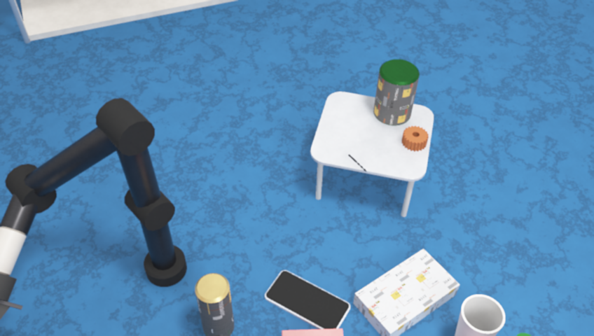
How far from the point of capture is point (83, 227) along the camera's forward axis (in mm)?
1185

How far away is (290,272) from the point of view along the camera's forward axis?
1.115 meters

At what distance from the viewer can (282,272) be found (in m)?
1.114

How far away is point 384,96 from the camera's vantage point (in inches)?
45.29

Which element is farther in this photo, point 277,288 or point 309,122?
point 309,122

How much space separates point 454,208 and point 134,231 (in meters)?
0.628

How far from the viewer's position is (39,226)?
1184mm

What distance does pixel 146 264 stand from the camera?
1091 millimetres

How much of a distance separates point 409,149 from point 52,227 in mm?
694

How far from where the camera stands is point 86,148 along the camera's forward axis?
0.863 metres

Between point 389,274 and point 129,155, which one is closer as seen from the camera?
point 129,155

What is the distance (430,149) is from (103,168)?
69.4cm

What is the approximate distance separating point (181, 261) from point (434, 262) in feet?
1.478

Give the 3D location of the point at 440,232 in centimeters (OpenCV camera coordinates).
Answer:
(27.7, 12.5, 118.8)

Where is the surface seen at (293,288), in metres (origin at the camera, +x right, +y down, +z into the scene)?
(-0.007, 0.213, 1.093)

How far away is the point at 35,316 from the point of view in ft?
3.472

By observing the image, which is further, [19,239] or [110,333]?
[110,333]
